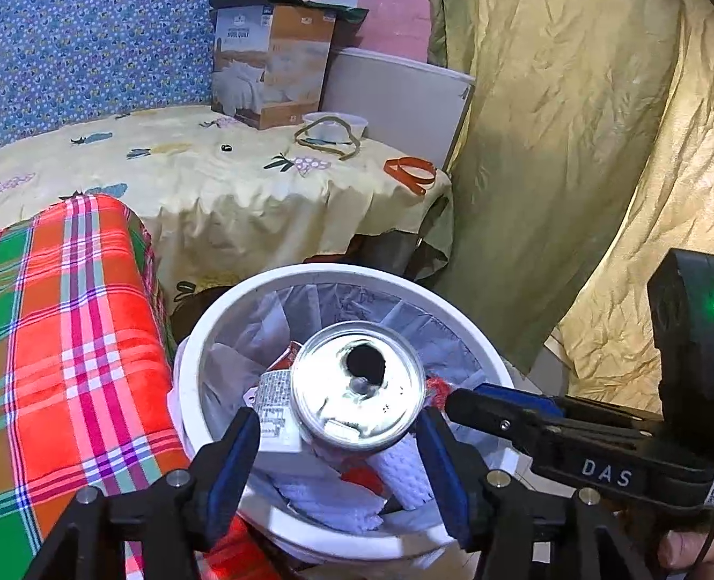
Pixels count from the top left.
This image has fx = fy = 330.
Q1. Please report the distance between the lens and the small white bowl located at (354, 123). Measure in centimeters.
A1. Its depth is about 107.1 cm.

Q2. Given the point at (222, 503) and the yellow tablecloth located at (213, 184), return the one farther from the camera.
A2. That would be the yellow tablecloth located at (213, 184).

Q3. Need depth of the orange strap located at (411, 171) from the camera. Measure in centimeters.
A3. Looks like 86.9 cm.

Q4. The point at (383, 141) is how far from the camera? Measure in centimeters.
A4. It's 112.8 cm away.

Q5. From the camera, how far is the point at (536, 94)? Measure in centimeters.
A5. About 68.4 cm from the camera.

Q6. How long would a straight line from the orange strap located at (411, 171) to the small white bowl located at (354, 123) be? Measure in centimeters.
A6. 36.6 cm or so.

